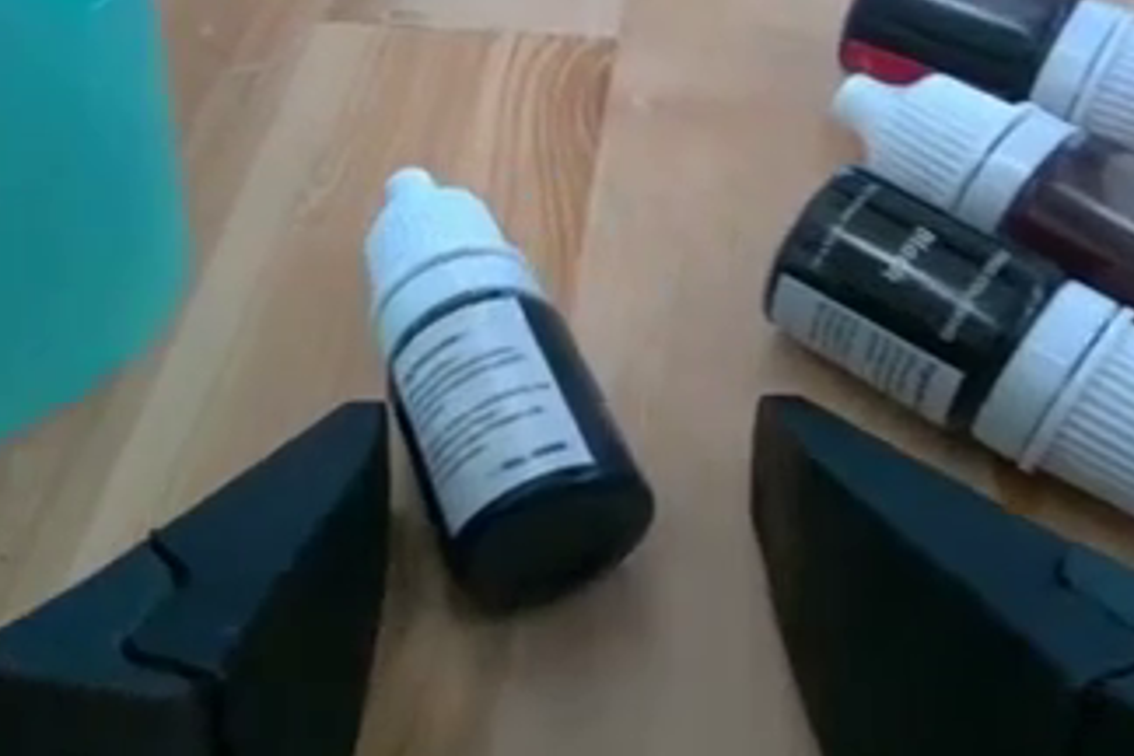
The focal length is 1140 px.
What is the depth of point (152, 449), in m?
0.120
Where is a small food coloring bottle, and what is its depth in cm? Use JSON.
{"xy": [971, 19], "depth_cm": 13.3}
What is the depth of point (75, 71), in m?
0.098
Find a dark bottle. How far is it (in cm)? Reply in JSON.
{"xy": [526, 474], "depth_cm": 9.4}
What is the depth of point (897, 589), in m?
0.077
